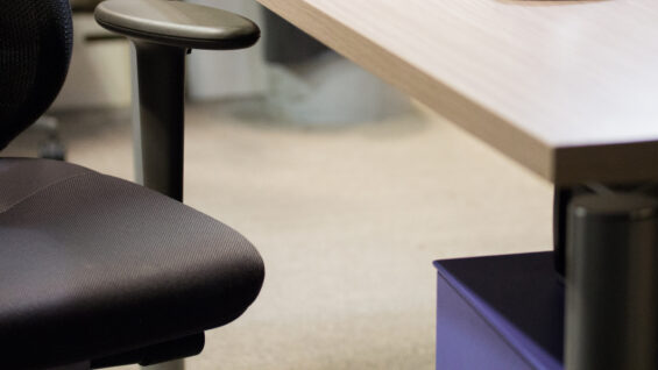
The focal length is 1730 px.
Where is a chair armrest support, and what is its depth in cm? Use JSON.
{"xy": [167, 70], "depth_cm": 189.8}
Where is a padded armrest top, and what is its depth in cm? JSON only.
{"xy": [176, 23], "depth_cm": 184.3}
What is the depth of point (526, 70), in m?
1.417
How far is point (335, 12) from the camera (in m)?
1.573
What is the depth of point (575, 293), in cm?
133.0
